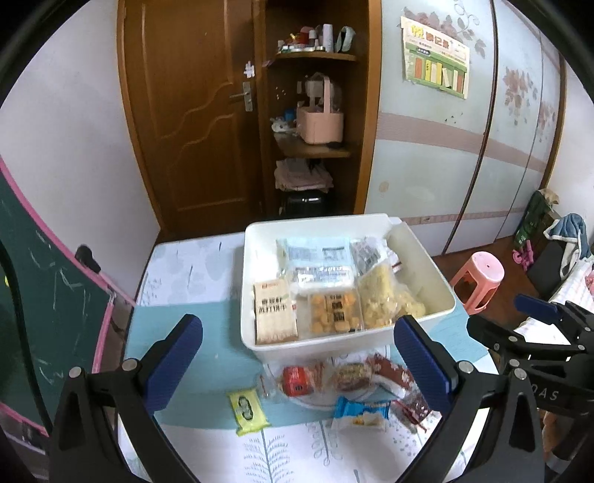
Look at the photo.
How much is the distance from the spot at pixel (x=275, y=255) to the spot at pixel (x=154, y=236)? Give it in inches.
54.6 inches
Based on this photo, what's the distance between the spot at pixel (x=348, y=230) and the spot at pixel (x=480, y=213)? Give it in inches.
Approximately 55.6 inches.
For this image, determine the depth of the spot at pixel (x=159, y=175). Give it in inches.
Looks like 50.9 inches.
